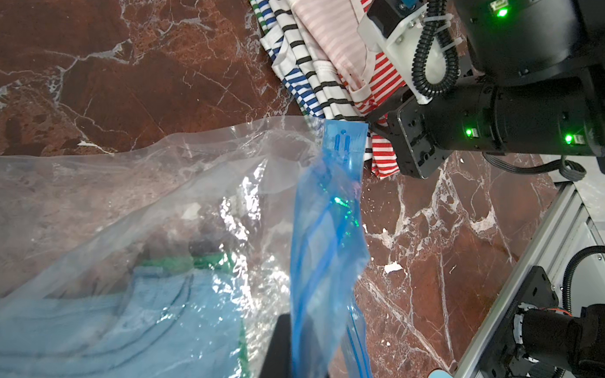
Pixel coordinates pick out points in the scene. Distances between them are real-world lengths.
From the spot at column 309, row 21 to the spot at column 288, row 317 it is 30.1cm.
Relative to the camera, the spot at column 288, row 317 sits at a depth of 9.4cm.
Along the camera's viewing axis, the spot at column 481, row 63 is 17.7cm out.
